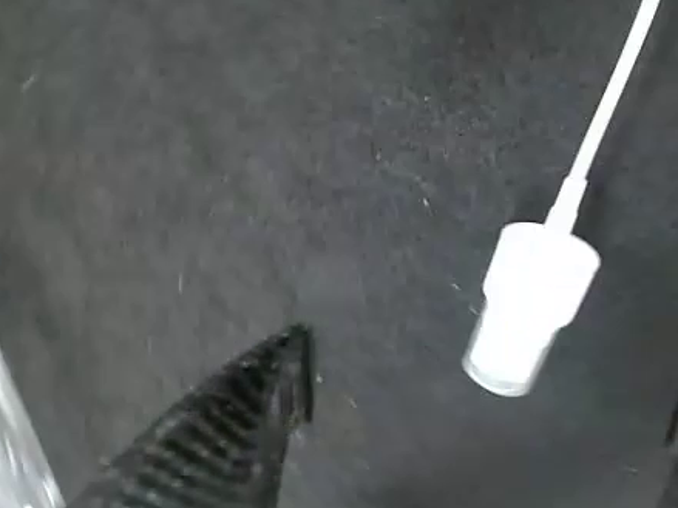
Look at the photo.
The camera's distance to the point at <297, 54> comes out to 160 mm.
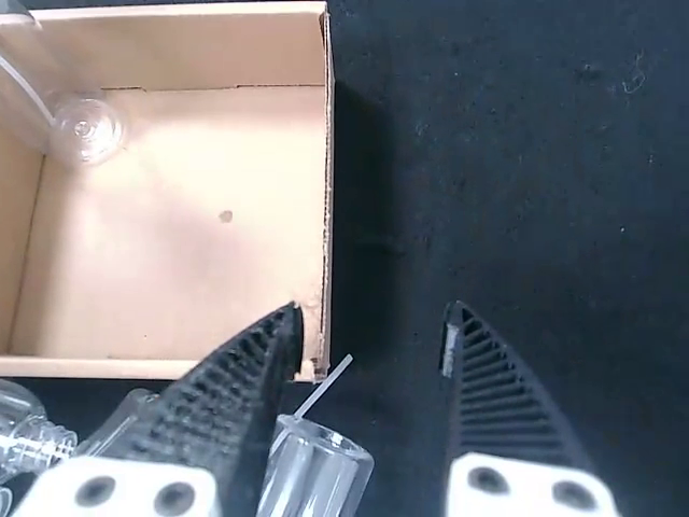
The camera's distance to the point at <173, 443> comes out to 86 mm.
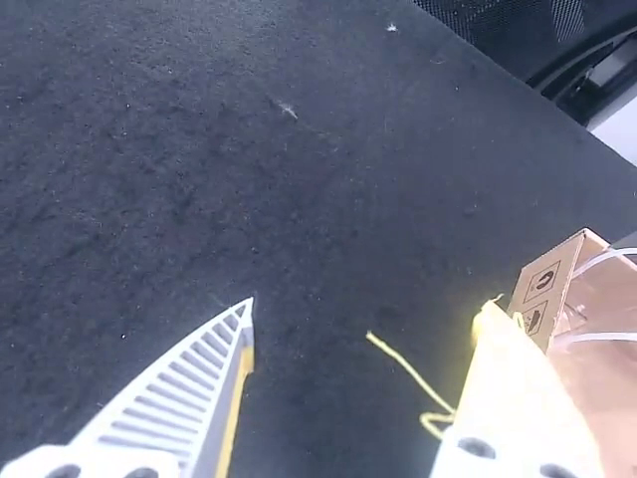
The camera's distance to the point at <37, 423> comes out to 173 mm.
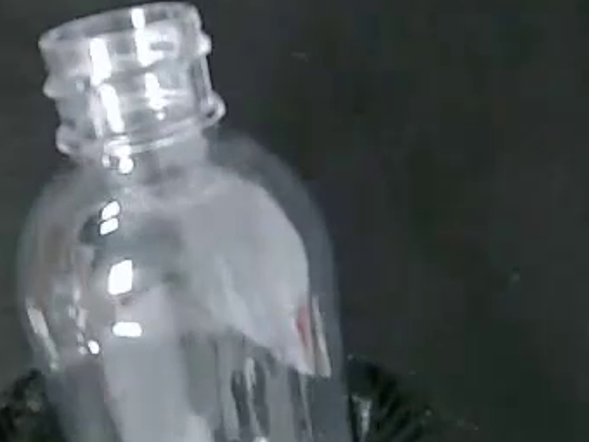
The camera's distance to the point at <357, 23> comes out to 169 mm.
